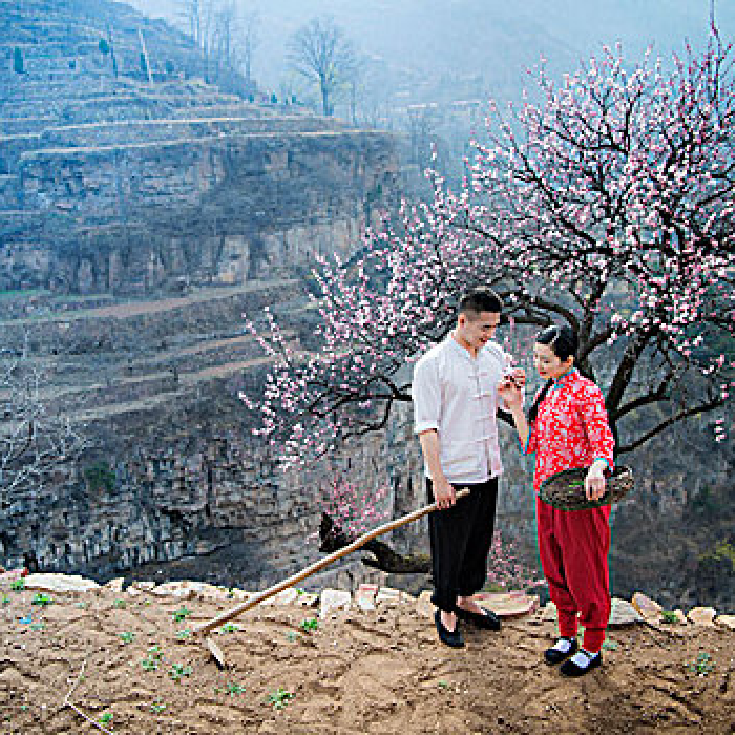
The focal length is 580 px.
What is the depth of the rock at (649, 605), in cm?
456.2
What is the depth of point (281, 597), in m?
5.273
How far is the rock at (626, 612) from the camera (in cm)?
427.1
